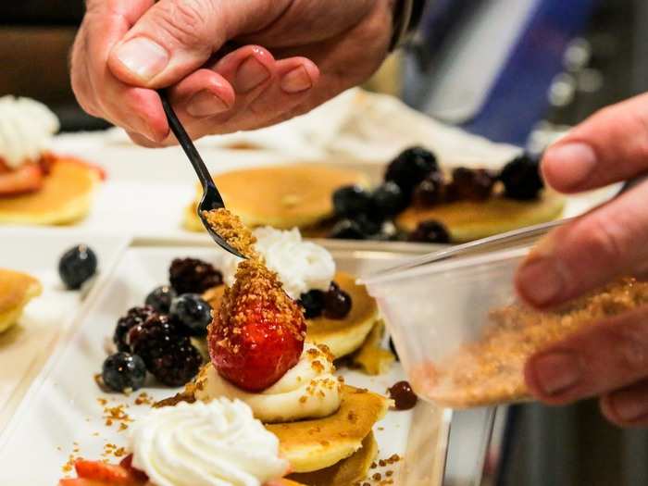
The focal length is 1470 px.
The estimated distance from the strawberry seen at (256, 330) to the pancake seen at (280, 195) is 26.4 centimetres.
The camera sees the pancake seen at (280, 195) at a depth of 72.5 centimetres.
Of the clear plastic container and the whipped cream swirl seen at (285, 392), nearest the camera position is the clear plastic container.
